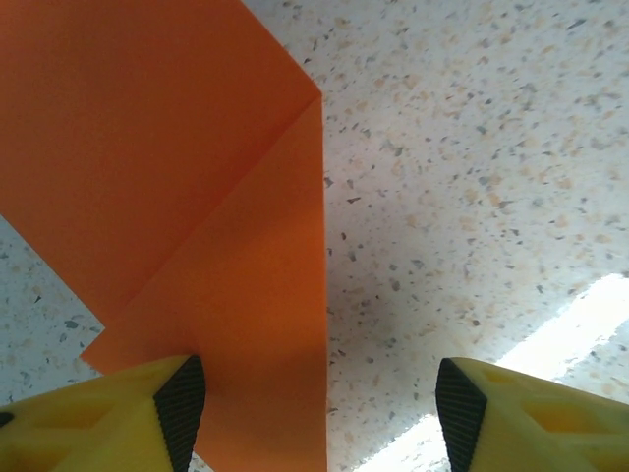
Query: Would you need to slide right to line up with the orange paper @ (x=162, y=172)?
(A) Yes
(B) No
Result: (B) No
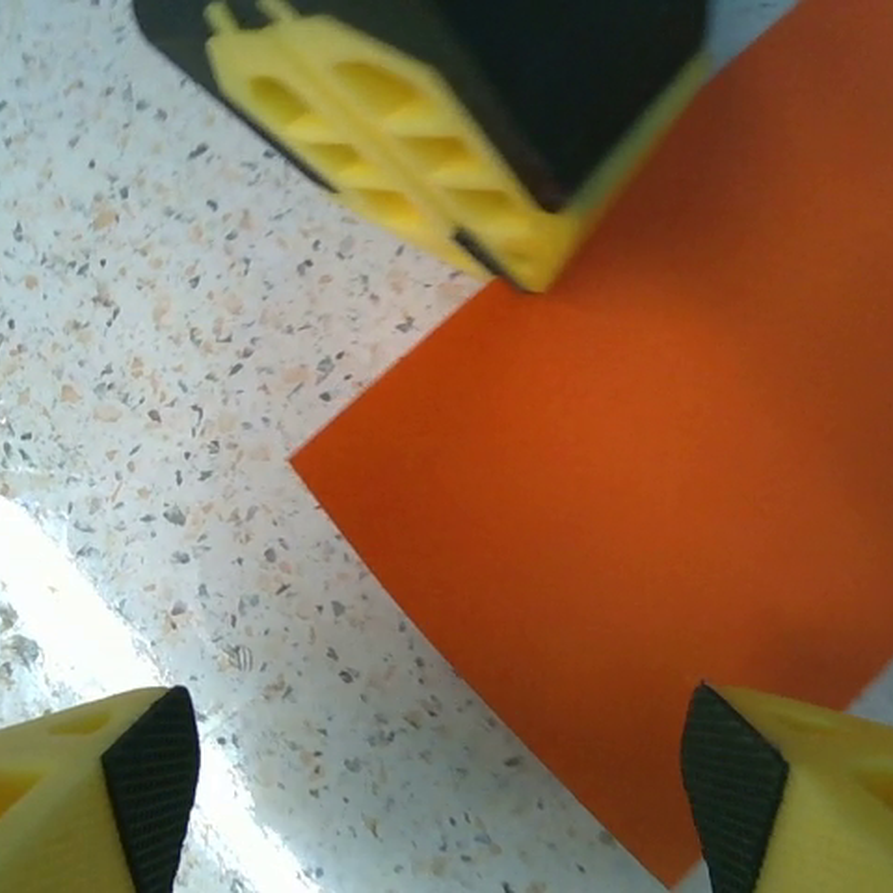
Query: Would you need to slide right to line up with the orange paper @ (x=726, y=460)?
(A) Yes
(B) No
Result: (A) Yes
